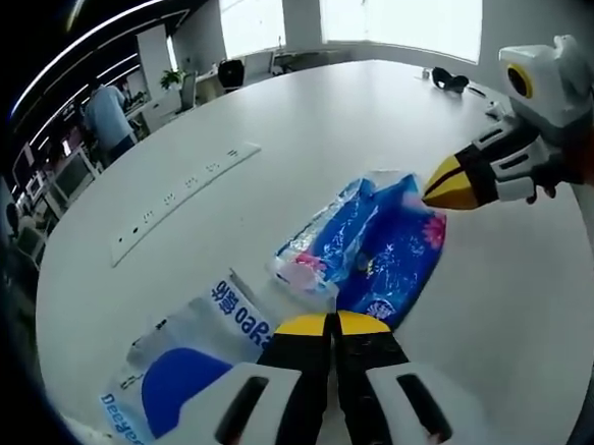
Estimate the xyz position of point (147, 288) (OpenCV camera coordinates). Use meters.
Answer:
(-0.164, 0.070, 0.183)

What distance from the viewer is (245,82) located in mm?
1812

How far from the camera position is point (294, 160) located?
0.948 feet

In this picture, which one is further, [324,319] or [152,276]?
[152,276]

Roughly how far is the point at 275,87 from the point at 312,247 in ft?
2.383

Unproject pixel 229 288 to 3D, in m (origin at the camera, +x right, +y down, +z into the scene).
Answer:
(-0.052, 0.049, 0.153)

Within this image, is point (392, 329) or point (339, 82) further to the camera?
point (339, 82)

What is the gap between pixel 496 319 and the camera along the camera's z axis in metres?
0.104

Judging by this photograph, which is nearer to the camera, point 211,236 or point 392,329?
point 392,329

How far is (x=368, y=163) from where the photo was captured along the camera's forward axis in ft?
0.857

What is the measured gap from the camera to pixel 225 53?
2998mm

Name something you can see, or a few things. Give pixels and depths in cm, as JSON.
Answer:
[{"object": "blue crinkled plastic packet", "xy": [370, 245], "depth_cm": 15.8}, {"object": "white round table", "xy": [284, 144], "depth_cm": 32.7}]

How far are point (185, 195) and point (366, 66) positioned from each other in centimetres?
115.3

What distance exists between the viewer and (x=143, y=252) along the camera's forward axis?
0.720 feet

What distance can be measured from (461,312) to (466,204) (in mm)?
86

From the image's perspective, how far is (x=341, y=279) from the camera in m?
0.136

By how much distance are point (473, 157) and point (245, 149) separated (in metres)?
0.320

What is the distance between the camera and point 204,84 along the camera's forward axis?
2.534 meters
